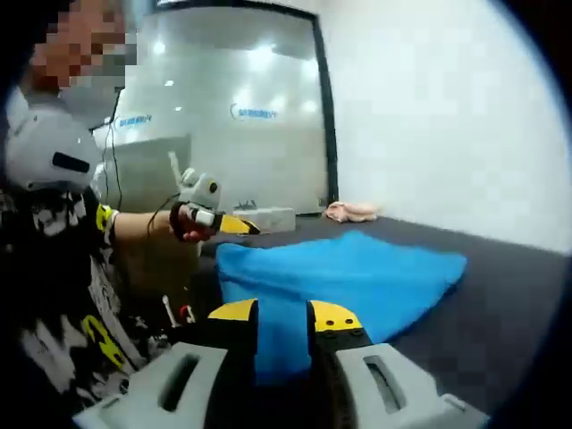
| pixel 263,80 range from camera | 84 cm |
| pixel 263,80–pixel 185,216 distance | 89 cm |
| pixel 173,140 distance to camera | 74 cm |
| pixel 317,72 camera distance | 95 cm |
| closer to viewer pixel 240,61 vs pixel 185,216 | pixel 185,216 |
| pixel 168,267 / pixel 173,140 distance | 64 cm |
